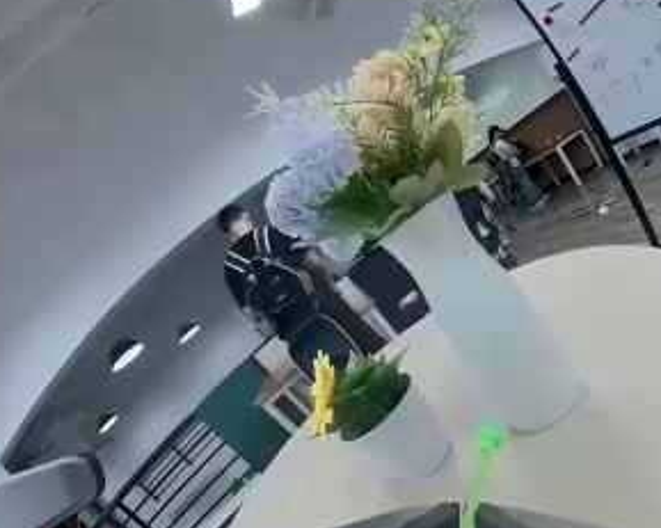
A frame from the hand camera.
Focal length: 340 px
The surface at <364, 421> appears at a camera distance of 32.3 cm.
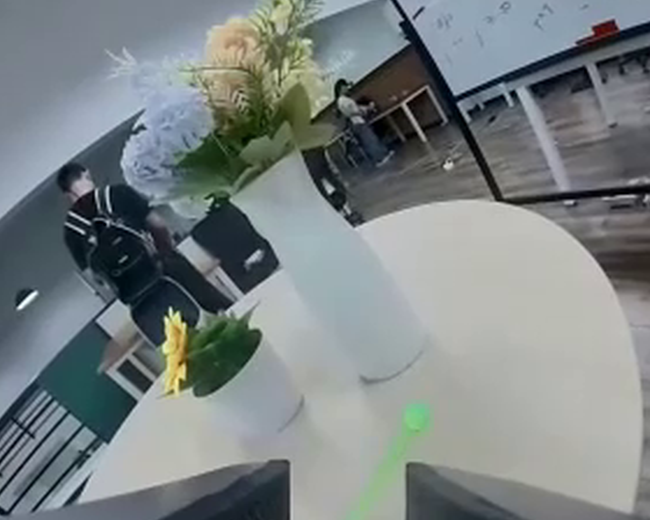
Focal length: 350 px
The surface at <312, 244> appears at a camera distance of 30.6 cm.
